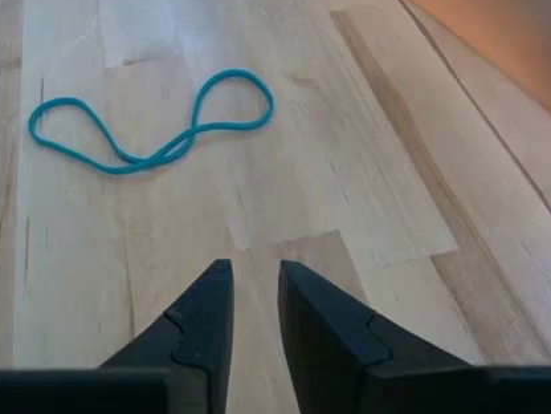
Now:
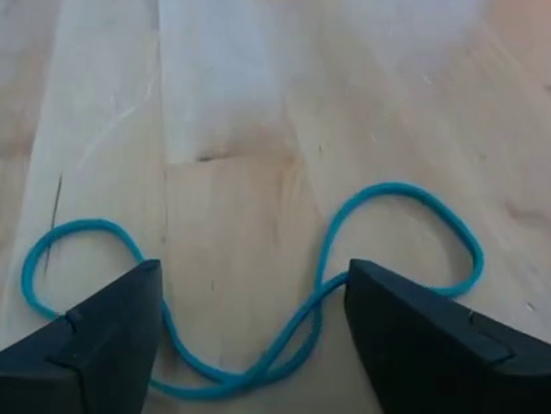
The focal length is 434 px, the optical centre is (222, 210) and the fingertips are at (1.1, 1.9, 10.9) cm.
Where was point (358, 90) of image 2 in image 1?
[221, 21]
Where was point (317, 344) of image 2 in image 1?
[189, 149]
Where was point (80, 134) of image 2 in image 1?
[50, 54]
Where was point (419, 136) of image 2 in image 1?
[252, 44]
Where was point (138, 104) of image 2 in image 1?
[86, 34]
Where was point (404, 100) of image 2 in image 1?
[247, 25]
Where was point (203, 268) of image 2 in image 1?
[128, 116]
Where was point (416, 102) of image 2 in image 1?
[254, 26]
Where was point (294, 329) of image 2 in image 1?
[176, 139]
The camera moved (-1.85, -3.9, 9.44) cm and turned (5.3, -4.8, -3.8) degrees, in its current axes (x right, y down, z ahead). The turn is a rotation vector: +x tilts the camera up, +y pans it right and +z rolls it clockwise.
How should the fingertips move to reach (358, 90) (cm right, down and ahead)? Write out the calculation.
In image 1: (221, 21)
Lens distortion: small
Corrected for the turn = (221, 21) rotated by (-5.3, 4.8, 3.8) degrees = (268, 68)
Parallax in x = 268 - 358 = -90 px
Pixels from centre = 268 - 222 = 46 px
Depth = (focal length × move right - pixels from centre × move ahead) / parallax = (434 × (-1.85) - 46 × 9.44) / (-90) = (-802.9 - 434.24) / (-90) = -1237.14 / (-90) = 13.7 cm
Right of the camera = (x - centre x) × depth / focal length = (358 - 222) × 13.7 / 434 = 4.3 cm
Down from the camera = (y - centre y) × depth / focal length = (90 - 210) × 13.7 / 434 = -3.8 cm
Offset = (right, down, depth) - fingertips = (4.3, -3.8, 13.7) - (1.1, 1.9, 10.9) = (3.2, -5.7, 2.8) cm
Between the fingers? no
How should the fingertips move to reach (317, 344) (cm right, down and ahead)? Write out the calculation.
In image 1: (189, 149)
Lens distortion: small
Corrected for the turn = (189, 149) rotated by (-5.3, 4.8, 3.8) degrees = (228, 189)
Parallax in y = 189 - 344 = -155 px
Pixels from centre = 189 - 210 = -21 px
Depth = (focal length × move down - pixels from centre × move ahead) / parallax = (434 × (-3.9) - (-21) × 9.44) / (-155) = (-1692.6 - (-198.24)) / (-155) = -1494.36 / (-155) = 9.6 cm
Right of the camera = (x - centre x) × depth / focal length = (317 - 222) × 9.6 / 434 = 2.1 cm
Down from the camera = (y - centre y) × depth / focal length = (344 - 210) × 9.6 / 434 = 3.0 cm
Offset = (right, down, depth) - fingertips = (2.1, 3.0, 9.6) - (1.1, 1.9, 10.9) = (1.0, 1.1, -1.3) cm
Between the fingers? yes
